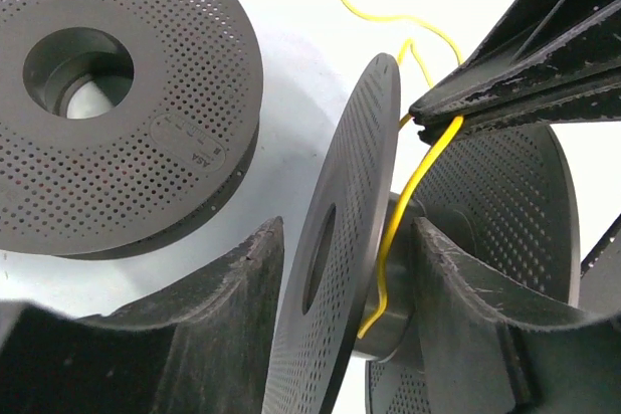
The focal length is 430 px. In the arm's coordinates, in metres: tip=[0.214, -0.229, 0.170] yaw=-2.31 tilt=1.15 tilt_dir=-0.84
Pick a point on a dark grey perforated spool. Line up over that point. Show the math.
Dark grey perforated spool: pixel (48, 184)
Spot straight below the gripper: (347, 229)
Gap right in the image ≈ -0.134 m
Gap up in the image ≈ 0.032 m
Image right, in the arm's axes = (cos(yaw), sin(yaw)) = (cos(-2.31), sin(-2.31)) = (-0.674, -0.739)
Image up, in the arm's axes = (-sin(yaw), cos(yaw)) = (0.739, -0.674)
Move = gap right * image right + gap up * image up = -0.134 * (-0.674, -0.739) + 0.032 * (0.739, -0.674) = (0.114, 0.077) m
Target = tip + move = (0.214, -0.229) + (0.114, 0.077) = (0.328, -0.152) m
Distance to move = sqrt(0.114^2 + 0.077^2) = 0.138 m
Already lined up (within 0.02 m)? 0.138 >= 0.02, so no
